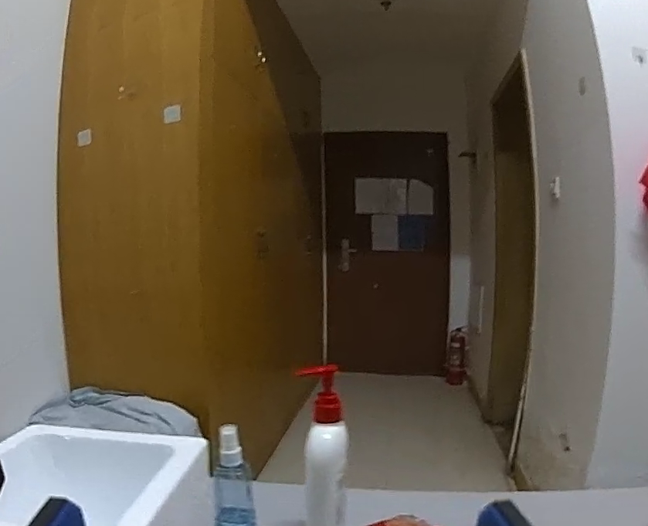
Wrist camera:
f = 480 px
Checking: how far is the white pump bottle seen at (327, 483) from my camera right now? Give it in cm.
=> Around 40.4 centimetres
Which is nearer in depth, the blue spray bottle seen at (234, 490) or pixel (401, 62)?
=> The blue spray bottle seen at (234, 490)
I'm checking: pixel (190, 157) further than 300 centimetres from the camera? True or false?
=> False
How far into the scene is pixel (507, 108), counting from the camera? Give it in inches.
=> Around 102.7 inches
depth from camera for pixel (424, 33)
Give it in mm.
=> Around 3028 millimetres
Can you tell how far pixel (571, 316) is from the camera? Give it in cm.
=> Around 154.7 centimetres
